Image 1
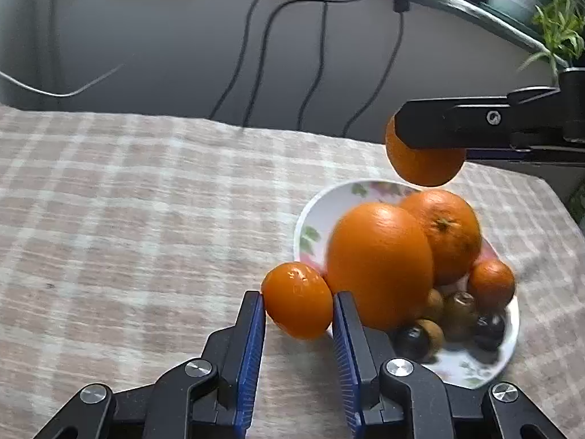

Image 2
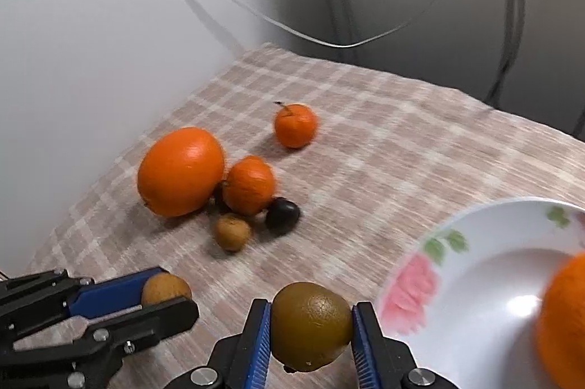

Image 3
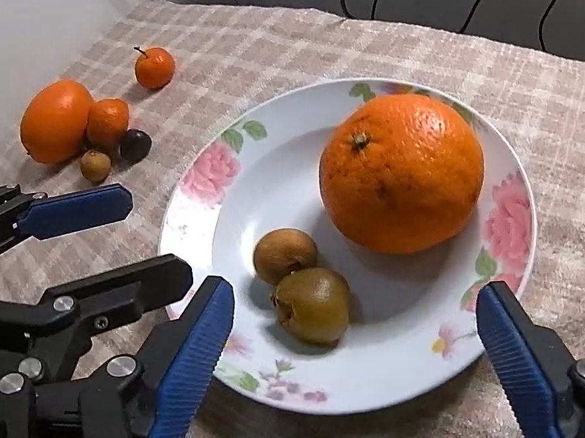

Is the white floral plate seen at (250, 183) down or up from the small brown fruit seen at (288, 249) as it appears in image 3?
up

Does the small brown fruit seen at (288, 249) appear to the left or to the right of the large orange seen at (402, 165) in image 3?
left

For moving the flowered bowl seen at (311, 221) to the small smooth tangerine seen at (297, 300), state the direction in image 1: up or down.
down

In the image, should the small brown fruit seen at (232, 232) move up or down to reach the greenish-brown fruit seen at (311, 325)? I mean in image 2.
down

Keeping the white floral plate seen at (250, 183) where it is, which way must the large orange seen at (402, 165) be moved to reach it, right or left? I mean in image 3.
left

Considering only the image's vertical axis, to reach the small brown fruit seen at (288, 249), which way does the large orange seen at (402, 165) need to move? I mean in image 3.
down

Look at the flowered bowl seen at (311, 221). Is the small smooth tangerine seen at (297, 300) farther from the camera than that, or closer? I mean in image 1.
closer

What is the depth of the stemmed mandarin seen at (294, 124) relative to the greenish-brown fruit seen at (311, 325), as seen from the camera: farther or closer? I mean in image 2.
farther

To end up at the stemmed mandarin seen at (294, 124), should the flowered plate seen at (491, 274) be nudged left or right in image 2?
left

